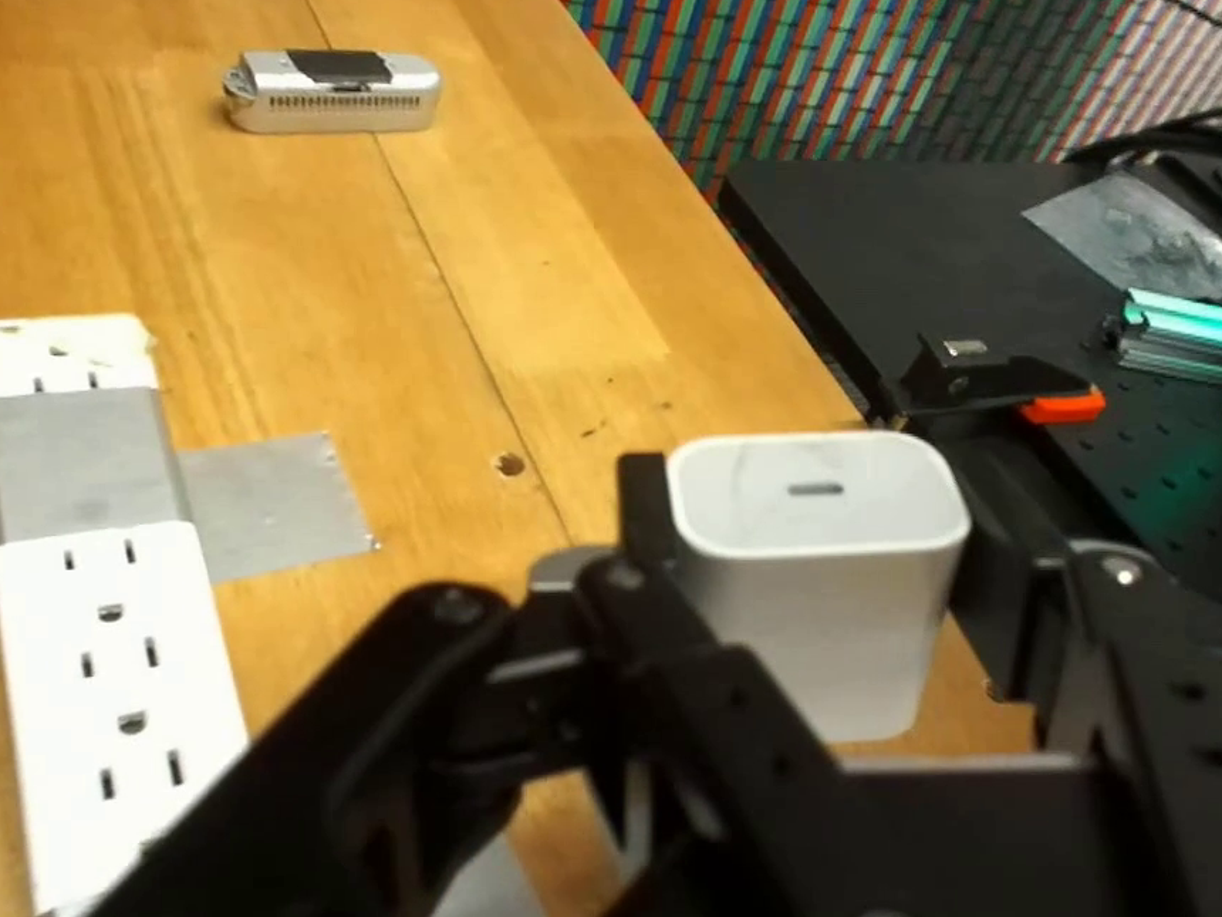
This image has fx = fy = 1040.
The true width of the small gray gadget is 3.2 centimetres.
